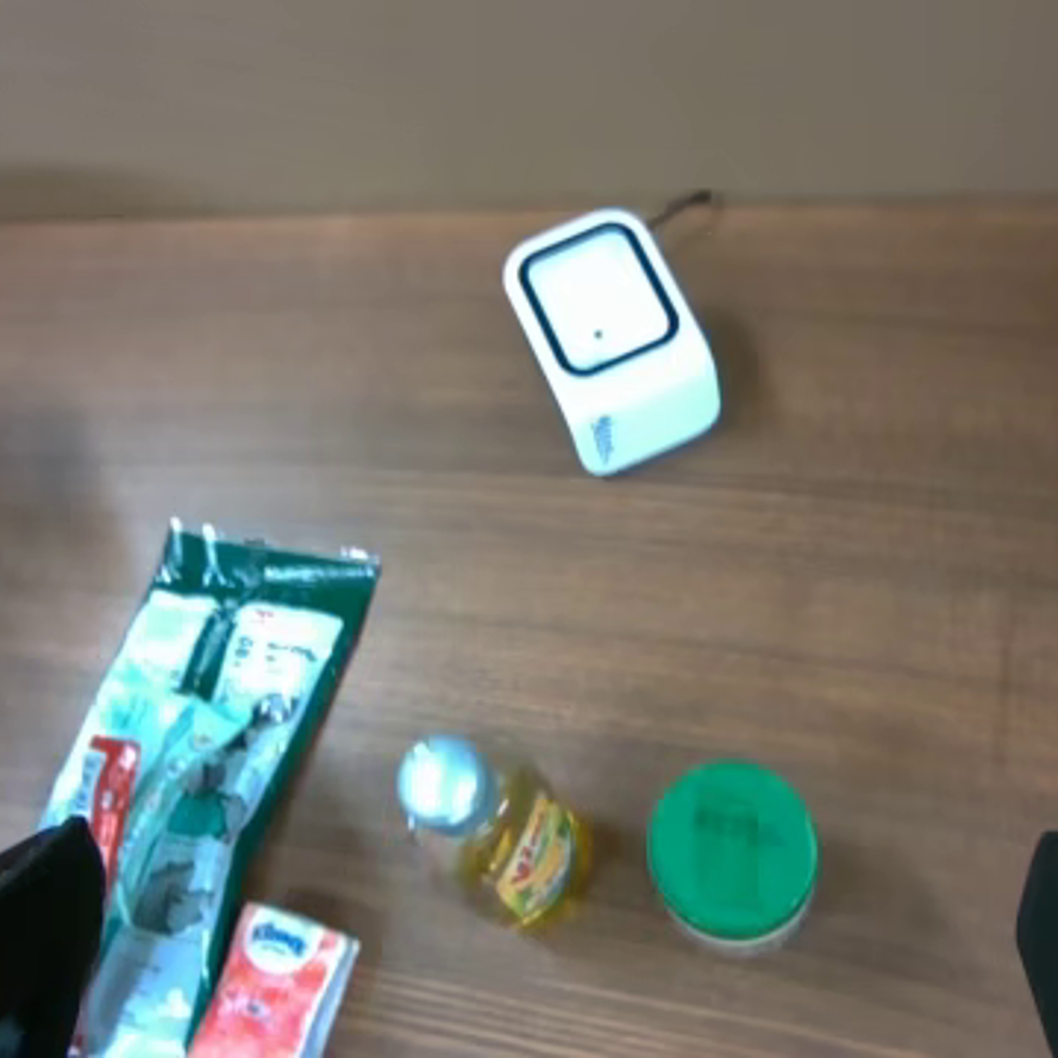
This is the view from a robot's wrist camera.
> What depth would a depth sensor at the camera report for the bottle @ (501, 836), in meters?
Approx. 0.347 metres.
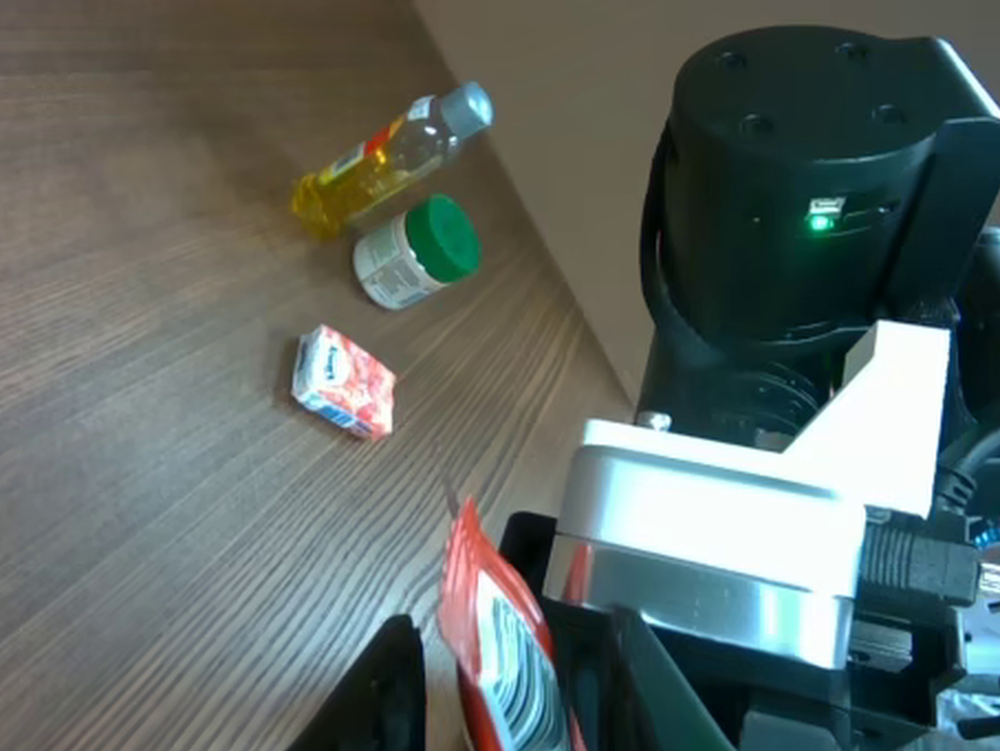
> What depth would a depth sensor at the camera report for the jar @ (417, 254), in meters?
Approx. 0.542 metres.
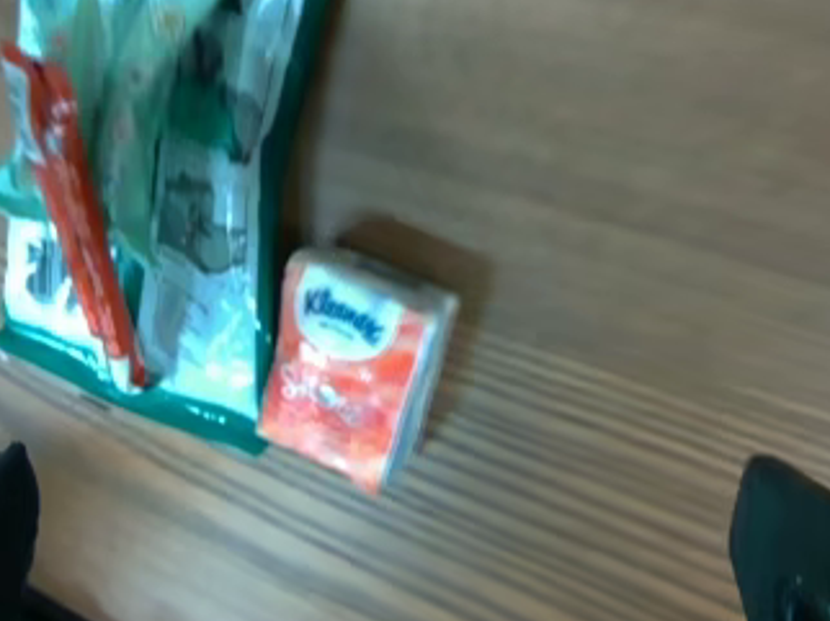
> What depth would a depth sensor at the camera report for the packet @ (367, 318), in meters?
Approx. 0.266 metres.
